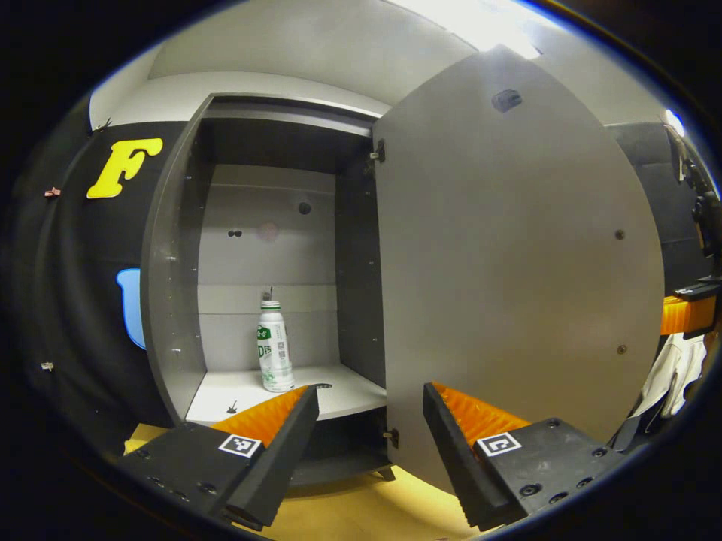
Checking: how far is the cabinet door at <513, 270> from my camera right now? In centimetres, please. Spell it out.
Twenty centimetres.
I need the actual distance from the point at <429, 128> to the point at <302, 398>, not the on-screen one. In centimetres, please. Spell it out.
Thirty-nine centimetres.
What's the depth to the point at <302, 398>? In centimetres, please. Spell it out.
Thirteen centimetres.
